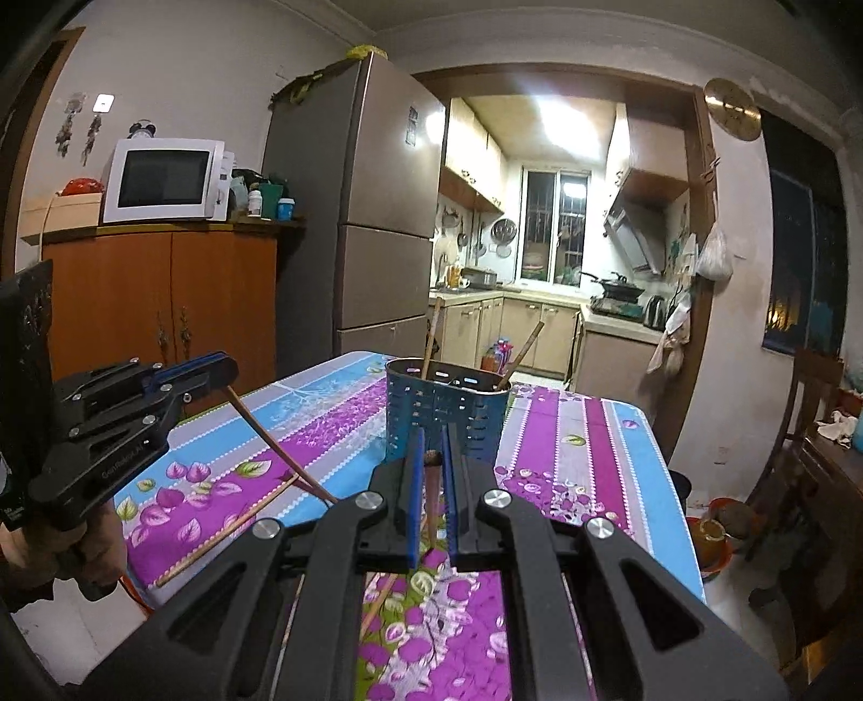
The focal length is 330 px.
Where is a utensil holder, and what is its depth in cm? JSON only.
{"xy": [459, 395], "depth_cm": 34.4}
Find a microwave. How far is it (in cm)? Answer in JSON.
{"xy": [175, 186], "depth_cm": 60.0}
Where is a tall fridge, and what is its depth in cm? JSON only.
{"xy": [357, 149], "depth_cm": 90.3}
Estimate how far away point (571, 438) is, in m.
0.52
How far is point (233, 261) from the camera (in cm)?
86.7
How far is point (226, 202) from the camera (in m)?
0.81
